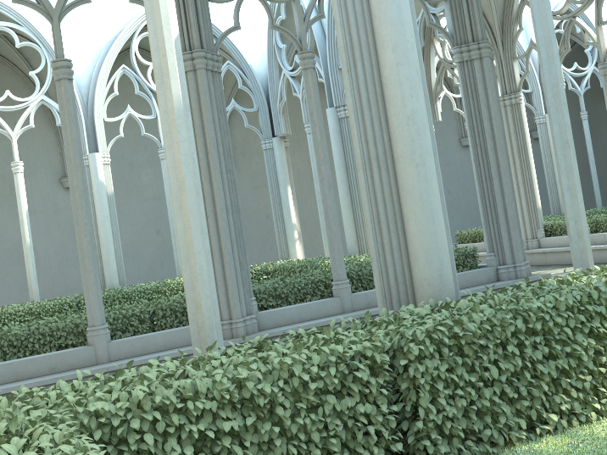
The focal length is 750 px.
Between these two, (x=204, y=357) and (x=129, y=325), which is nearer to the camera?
(x=204, y=357)

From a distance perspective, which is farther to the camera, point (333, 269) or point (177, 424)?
point (333, 269)

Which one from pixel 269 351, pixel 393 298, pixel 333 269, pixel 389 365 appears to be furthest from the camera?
pixel 333 269

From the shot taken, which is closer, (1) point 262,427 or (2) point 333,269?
(1) point 262,427

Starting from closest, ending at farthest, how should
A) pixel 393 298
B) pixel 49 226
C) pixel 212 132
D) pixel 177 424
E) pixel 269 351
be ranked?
pixel 177 424
pixel 269 351
pixel 393 298
pixel 212 132
pixel 49 226

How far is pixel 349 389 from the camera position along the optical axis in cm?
418

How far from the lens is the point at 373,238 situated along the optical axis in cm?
551

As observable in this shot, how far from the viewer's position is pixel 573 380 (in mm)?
4746

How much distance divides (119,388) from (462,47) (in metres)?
9.21

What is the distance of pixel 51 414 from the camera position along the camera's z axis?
364 centimetres

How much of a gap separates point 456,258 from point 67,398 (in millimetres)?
8954

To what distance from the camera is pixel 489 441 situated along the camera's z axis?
4.53 metres

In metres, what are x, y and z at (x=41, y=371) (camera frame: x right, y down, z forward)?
(-3.02, 1.65, 8.80)

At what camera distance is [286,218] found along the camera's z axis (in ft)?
62.9

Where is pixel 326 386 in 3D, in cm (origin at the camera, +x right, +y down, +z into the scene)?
(13, 86, 412)

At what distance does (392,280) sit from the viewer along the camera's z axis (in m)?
5.47

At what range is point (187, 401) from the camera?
3.77m

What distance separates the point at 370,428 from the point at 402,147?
210cm

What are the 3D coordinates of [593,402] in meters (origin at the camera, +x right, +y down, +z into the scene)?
(1.86, 1.12, 4.85)

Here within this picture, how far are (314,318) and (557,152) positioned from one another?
4.80 metres

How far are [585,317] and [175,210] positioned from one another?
283 cm

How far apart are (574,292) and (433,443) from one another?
1407 millimetres

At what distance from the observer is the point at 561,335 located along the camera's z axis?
4.76m
